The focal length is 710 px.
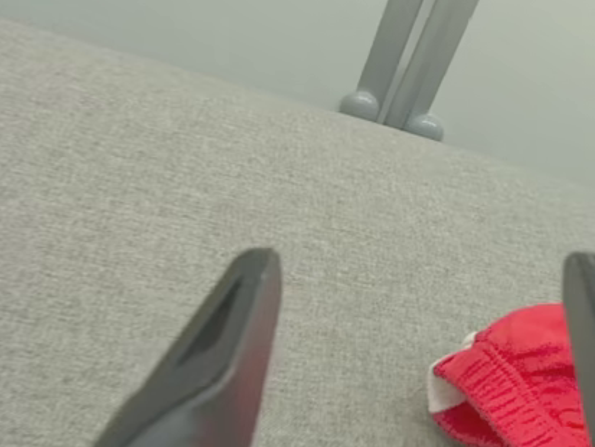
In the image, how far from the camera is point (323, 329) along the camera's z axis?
248 millimetres

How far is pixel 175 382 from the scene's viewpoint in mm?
83

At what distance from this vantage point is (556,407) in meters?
0.193

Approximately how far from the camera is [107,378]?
212 millimetres

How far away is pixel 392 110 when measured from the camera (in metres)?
0.726

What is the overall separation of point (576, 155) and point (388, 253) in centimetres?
53.5

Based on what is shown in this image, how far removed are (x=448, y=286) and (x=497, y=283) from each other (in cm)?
2.7

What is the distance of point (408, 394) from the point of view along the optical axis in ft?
0.768

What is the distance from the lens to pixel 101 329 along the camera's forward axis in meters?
0.225

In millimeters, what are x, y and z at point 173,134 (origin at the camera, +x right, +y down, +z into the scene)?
(-54, -40, 324)

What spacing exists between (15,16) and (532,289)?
1.892 ft

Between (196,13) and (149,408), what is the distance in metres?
0.644

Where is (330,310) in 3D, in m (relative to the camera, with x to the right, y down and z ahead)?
(0.013, 0.031, 0.256)

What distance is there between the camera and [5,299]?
226 mm

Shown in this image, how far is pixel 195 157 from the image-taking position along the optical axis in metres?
0.312

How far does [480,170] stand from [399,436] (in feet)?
0.687

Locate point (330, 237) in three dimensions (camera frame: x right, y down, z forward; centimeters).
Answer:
(1.4, 0.5, 29.1)
